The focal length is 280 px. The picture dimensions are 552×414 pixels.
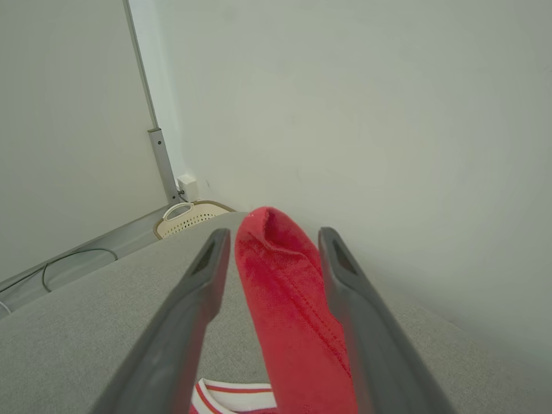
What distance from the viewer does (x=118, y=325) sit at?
0.943ft

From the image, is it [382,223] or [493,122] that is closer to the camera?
[493,122]

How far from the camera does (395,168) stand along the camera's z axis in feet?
1.331

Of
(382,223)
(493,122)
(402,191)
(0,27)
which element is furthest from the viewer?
(0,27)

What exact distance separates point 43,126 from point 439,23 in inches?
35.59

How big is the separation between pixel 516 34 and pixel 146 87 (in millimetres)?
926

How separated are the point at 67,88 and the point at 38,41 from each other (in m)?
0.117

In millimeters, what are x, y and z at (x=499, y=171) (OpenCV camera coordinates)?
(257, -42, 312)

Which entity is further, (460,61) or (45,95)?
(45,95)

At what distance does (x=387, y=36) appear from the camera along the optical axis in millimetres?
360

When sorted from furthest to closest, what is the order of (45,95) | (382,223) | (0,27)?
(45,95), (0,27), (382,223)

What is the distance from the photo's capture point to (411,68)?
349 mm

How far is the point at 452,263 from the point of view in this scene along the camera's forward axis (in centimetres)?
38.4

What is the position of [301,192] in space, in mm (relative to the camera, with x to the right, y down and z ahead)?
(52, -30, 569)

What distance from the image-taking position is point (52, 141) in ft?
2.533

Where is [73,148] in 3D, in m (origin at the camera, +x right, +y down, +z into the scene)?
(-0.581, -0.169, 0.822)

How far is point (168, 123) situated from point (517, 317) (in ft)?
3.190

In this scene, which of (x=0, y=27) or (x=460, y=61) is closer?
(x=460, y=61)

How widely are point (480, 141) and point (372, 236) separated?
0.214 meters

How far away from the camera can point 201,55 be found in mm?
669

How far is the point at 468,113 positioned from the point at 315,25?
0.254 m

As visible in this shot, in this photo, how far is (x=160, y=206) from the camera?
1065 millimetres

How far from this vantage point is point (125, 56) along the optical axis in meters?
0.838
